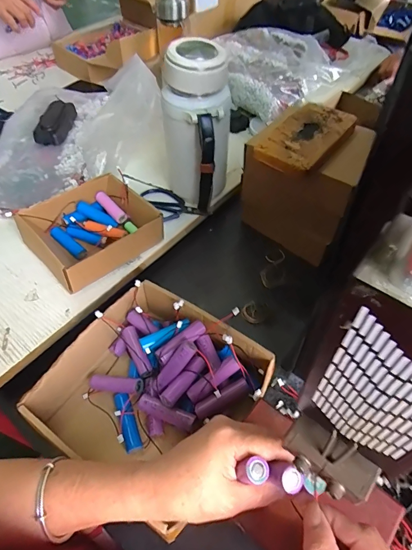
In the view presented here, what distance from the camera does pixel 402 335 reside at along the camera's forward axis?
136mm

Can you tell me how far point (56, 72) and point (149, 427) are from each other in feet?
3.072

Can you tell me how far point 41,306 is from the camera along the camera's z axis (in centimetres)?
49.5

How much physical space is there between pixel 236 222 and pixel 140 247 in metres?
0.186

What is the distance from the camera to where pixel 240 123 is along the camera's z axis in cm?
74.1

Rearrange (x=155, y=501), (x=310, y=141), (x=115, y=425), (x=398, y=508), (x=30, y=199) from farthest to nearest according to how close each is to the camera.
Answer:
1. (x=30, y=199)
2. (x=310, y=141)
3. (x=115, y=425)
4. (x=398, y=508)
5. (x=155, y=501)

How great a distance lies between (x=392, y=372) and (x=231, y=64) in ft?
2.930

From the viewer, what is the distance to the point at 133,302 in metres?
0.476

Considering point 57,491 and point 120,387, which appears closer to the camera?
point 57,491

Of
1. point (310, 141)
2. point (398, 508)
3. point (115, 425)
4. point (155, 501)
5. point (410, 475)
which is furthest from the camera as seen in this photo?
point (310, 141)

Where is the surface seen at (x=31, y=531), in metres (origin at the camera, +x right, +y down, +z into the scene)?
(-0.134, 0.197, 0.284)

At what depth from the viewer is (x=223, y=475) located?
270mm

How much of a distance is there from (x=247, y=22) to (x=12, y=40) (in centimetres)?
63.8

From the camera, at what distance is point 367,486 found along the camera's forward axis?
0.720 feet

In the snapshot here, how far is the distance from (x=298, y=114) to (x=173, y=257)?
0.285m

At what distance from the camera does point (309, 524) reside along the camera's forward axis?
0.802 feet

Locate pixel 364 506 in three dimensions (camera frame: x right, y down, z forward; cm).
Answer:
(13.4, 19.6, 31.3)

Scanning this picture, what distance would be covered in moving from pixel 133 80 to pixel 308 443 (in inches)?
22.34

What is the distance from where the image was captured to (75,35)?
1.028 metres

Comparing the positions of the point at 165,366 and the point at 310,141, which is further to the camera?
the point at 310,141

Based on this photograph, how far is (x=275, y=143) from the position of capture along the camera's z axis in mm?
473

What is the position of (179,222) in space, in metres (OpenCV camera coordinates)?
(-0.042, -0.084, 0.594)

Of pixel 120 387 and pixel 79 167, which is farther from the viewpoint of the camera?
pixel 79 167
